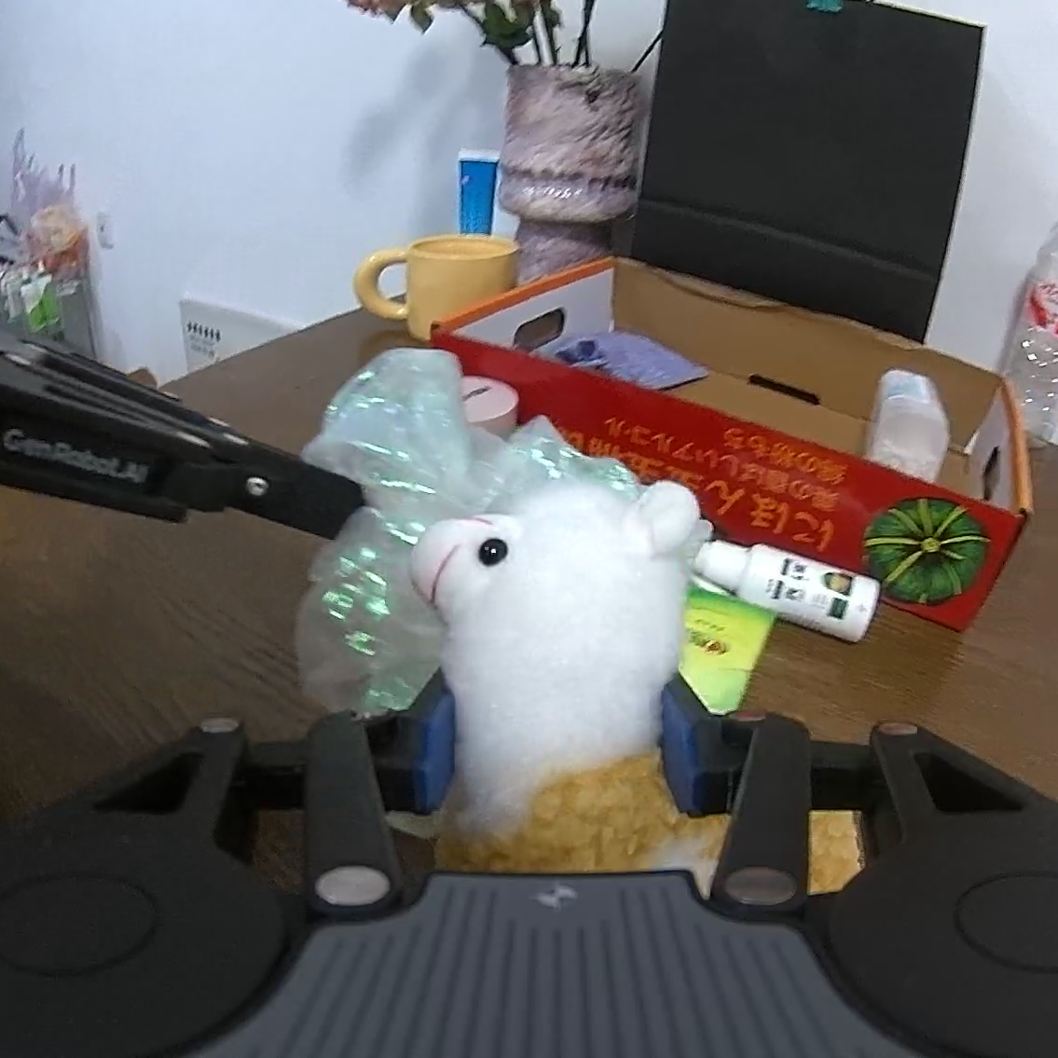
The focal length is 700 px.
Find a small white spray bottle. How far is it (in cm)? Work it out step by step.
Position in the image: (787, 593)
Edges: (775, 615), (795, 553)
Size in pixels = sqrt((795 - 775)**2 + (615 - 553)**2) = 65 px
Physical size ~ 2.8 cm
Distance = focal length * physical size / size in pixels = 700 * 2.8 / 65 = 30.2 cm
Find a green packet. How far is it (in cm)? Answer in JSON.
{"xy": [721, 638], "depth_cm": 25.8}
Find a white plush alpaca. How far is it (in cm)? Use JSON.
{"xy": [559, 593], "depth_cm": 12.7}
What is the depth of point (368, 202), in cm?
83.7
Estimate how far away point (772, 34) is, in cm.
40.9
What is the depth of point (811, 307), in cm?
49.3
